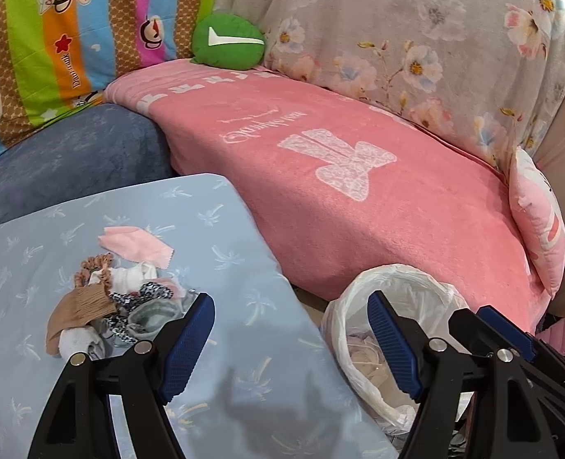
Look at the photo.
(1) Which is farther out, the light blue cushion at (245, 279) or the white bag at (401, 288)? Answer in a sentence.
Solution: Between the light blue cushion at (245, 279) and the white bag at (401, 288), the one lying at greater depth is the white bag.
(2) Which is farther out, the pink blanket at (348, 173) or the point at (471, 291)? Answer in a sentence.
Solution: Between the pink blanket at (348, 173) and the point at (471, 291), the one lying at greater depth is the pink blanket at (348, 173).
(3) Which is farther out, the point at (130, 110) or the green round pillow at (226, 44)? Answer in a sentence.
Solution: Between the point at (130, 110) and the green round pillow at (226, 44), the one lying at greater depth is the green round pillow at (226, 44).
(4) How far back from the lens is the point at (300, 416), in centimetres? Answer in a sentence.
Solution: The estimated depth of the point at (300, 416) from the camera is 21.7 cm.
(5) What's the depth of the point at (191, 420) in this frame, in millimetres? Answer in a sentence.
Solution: From the viewpoint of this photo, the point at (191, 420) is 194 mm away.
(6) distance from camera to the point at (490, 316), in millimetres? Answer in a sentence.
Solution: The point at (490, 316) has a depth from the camera of 126 mm.
